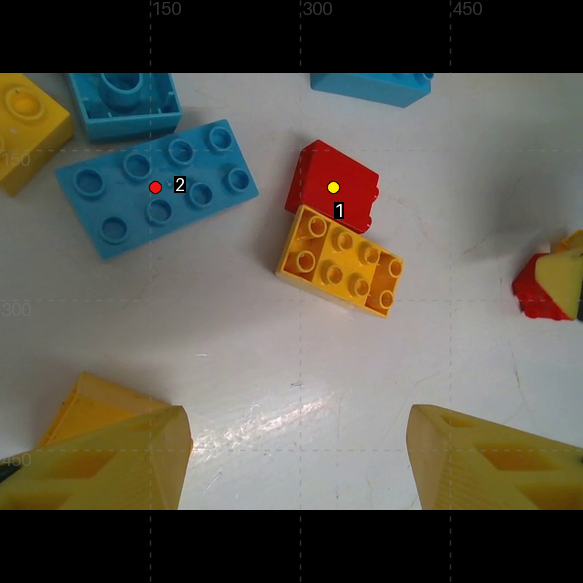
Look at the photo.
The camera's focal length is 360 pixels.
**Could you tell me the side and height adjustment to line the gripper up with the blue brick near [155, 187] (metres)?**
0.050 meters to the left, 0.051 meters up

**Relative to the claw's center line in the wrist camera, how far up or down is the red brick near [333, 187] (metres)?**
0.044 meters up

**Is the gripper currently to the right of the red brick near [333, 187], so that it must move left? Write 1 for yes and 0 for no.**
0

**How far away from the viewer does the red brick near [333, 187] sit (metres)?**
approx. 0.165 meters

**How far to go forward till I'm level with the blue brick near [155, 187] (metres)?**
approx. 0.059 meters

